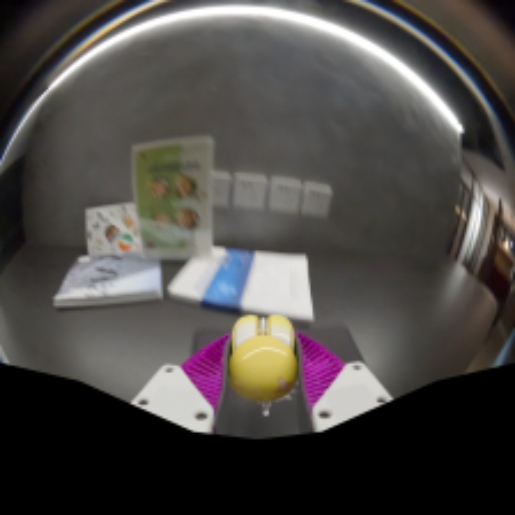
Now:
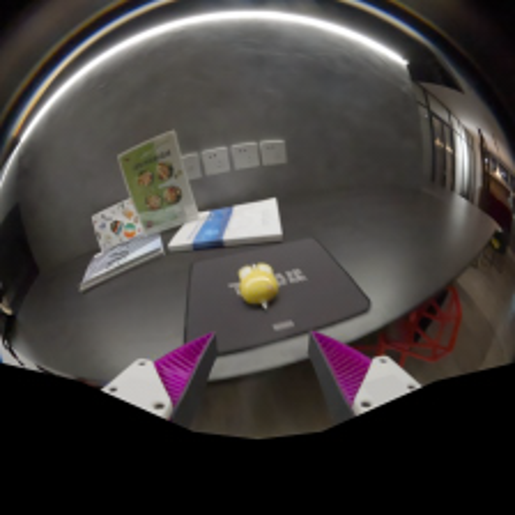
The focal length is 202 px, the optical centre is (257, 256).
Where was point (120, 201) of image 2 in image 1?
[123, 203]
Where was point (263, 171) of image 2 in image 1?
[299, 219]
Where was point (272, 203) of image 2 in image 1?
[302, 264]
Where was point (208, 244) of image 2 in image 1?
[220, 307]
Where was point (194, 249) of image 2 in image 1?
[201, 306]
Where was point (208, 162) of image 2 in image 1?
[240, 190]
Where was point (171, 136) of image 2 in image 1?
[206, 145]
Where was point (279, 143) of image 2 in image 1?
[326, 193]
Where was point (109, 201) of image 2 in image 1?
[110, 198]
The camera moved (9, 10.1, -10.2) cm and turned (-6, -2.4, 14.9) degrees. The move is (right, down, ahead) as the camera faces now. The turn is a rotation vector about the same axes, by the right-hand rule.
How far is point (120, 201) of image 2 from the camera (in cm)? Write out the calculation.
Match in image 1: (123, 203)
Lens distortion: too large to triangulate
Depth ≈ 60.7 cm
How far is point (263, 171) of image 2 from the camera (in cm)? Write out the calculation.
Match in image 1: (299, 219)
Lens distortion: too large to triangulate
Depth ≈ 68.7 cm
